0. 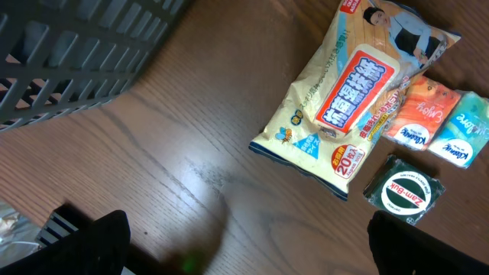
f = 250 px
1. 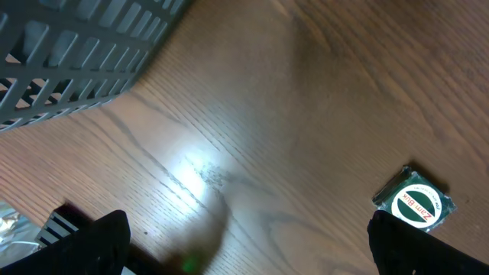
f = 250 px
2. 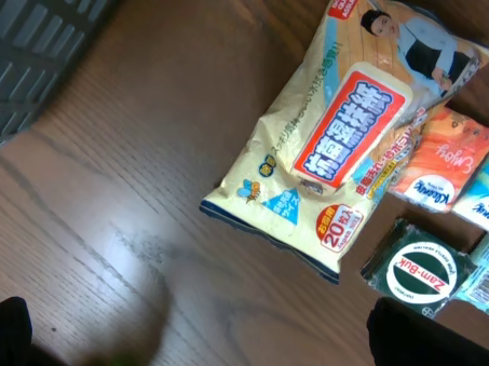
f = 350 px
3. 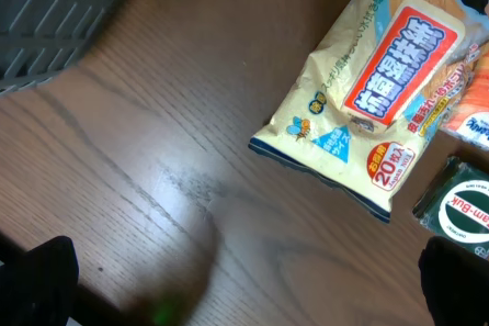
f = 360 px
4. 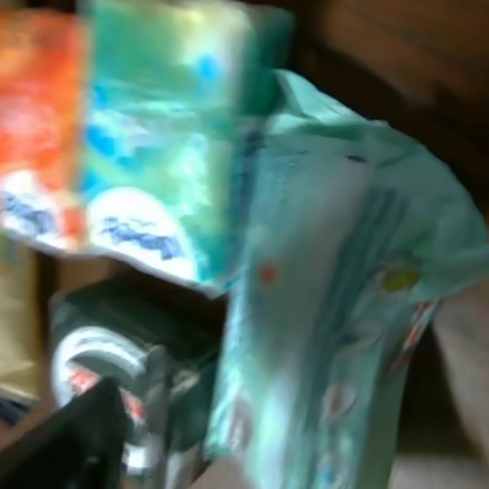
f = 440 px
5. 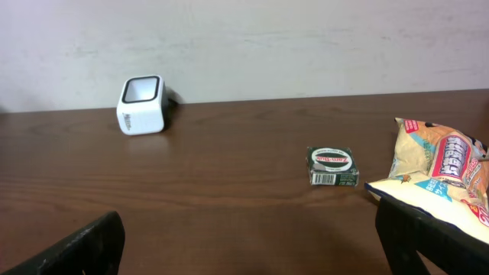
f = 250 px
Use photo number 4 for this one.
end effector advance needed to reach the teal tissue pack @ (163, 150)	39mm
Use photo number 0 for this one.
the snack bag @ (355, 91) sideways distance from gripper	right 115mm
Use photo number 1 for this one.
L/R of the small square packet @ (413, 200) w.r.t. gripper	right
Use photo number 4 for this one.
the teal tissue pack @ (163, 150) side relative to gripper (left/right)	left
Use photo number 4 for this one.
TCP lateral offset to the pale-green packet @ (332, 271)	right 7mm
